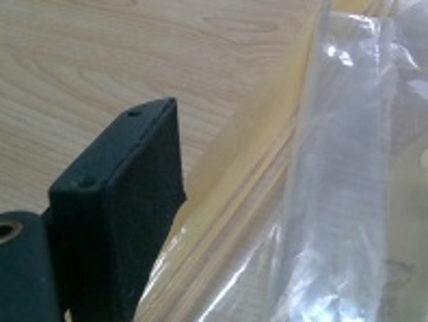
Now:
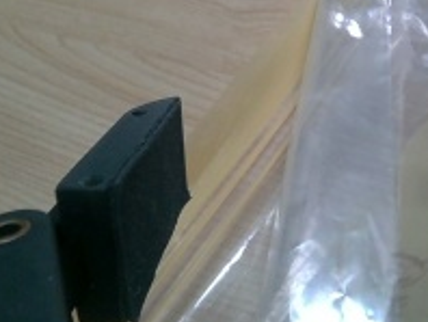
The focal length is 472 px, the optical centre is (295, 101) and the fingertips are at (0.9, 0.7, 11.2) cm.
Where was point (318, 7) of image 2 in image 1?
[314, 39]
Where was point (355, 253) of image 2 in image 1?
[349, 260]
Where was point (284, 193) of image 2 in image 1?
[285, 208]
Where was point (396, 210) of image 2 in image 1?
[385, 222]
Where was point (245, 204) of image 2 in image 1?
[250, 219]
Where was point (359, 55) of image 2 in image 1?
[351, 82]
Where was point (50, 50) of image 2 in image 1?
[70, 82]
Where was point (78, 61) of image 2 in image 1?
[96, 92]
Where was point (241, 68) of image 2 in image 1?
[244, 96]
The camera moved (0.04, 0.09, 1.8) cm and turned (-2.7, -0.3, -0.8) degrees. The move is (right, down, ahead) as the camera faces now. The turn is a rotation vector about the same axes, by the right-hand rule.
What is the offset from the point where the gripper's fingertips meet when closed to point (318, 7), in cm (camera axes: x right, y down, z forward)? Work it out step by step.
Match in image 1: (314, 39)
Lens distortion: small
Without the rotation = (314, 39) rotated by (2.7, 0.3, 0.8) degrees = (318, 16)
Disparity in y = 16 − 7 = 9 px, too small to triangulate
Estimated depth ≈ 18.9 cm
Right of the camera = (x − centre x) × depth ÷ focal length = (318 − 295) × 18.9 ÷ 472 = 0.9 cm
Down from the camera = (y − centre y) × depth ÷ focal length = (7 − 101) × 18.9 ÷ 472 = -3.8 cm
From the fingertips = (right, down, depth) − fingertips = (0.9, -3.8, 18.9) − (0.9, 0.7, 11.2) = (0.0, -4.5, 7.7) cm
Would closing now pinch that exact spot? no
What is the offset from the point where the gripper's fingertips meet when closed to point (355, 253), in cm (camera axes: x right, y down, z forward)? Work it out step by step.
Match in image 1: (349, 260)
Lens distortion: small, but the shift is too small to rely on once the turn is undone
Estimated depth ≈ 13.0 cm
Right of the camera = (x − centre x) × depth ÷ focal length = (355 − 295) × 13.0 ÷ 472 = 1.7 cm
Down from the camera = (y − centre y) × depth ÷ focal length = (253 − 101) × 13.0 ÷ 472 = 4.2 cm
From the fingertips = (right, down, depth) − fingertips = (1.7, 4.2, 13.0) − (0.9, 0.7, 11.2) = (0.8, 3.5, 1.8) cm
Would closing now pinch that exact spot? no
